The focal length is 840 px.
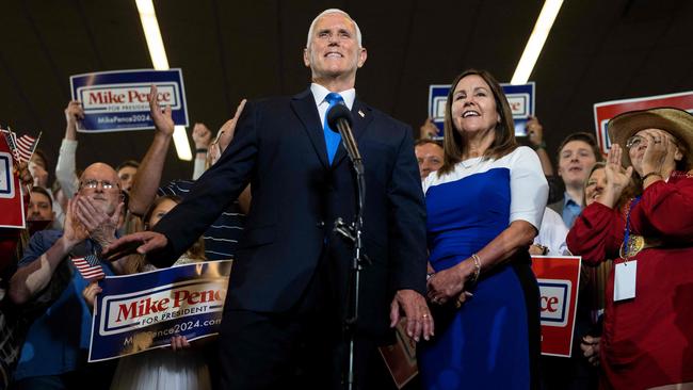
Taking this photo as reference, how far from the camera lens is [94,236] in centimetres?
282

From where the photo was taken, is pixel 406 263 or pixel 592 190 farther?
pixel 592 190

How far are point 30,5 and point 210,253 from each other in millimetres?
5451

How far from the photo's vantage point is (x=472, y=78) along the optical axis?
323 cm

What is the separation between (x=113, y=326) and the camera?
3207 millimetres

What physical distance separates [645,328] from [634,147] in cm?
76

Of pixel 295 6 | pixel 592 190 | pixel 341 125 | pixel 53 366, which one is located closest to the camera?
pixel 341 125

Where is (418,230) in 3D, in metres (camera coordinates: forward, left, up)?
(2.59, -0.22, -0.11)

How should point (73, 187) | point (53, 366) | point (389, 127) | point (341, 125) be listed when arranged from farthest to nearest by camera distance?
1. point (73, 187)
2. point (53, 366)
3. point (389, 127)
4. point (341, 125)

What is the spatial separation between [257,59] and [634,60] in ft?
13.5

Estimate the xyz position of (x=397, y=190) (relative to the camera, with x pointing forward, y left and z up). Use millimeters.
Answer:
(2641, -159, 15)

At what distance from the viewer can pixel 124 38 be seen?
8.71m

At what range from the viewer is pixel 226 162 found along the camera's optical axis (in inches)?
103

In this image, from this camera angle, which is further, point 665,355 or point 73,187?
point 73,187

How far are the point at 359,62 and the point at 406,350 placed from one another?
117 centimetres

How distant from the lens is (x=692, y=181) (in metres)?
3.18

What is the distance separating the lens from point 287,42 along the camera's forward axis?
8703 mm

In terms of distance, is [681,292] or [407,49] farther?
[407,49]

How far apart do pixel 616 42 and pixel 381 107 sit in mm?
2952

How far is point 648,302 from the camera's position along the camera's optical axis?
317 centimetres

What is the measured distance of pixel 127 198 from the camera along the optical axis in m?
4.34

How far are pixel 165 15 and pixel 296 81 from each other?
197 cm

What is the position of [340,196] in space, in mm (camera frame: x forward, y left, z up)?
(2549, 18, -5)
